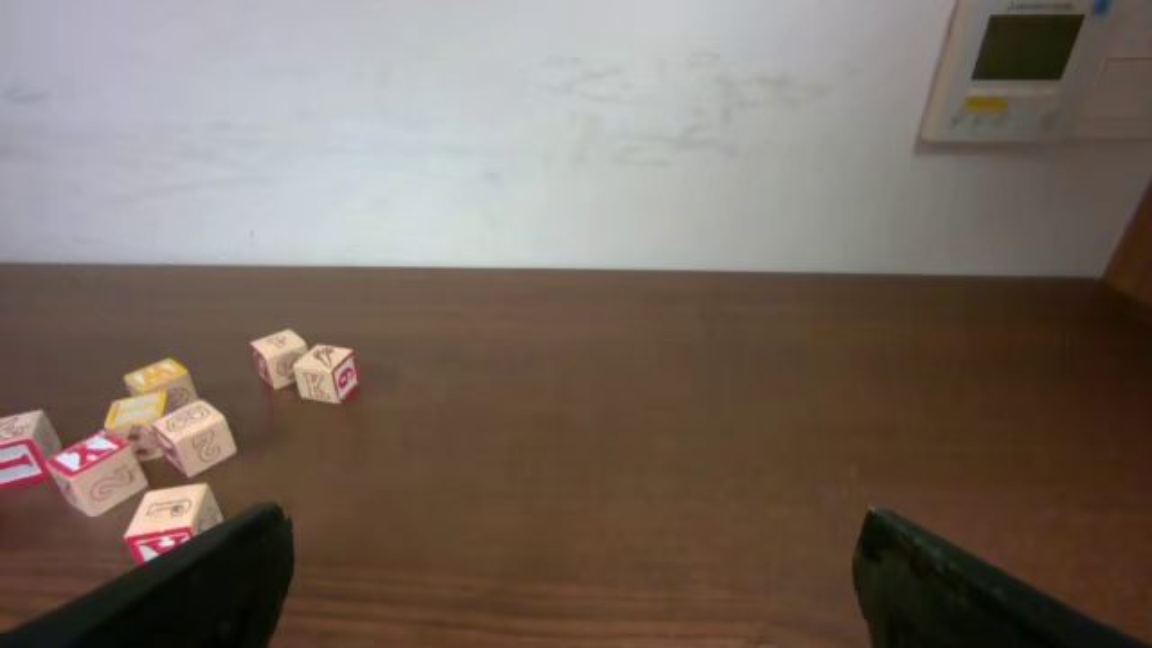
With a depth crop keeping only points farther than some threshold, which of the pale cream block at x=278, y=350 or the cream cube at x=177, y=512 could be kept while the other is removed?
the pale cream block

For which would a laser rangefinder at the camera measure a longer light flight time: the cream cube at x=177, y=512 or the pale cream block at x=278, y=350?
the pale cream block

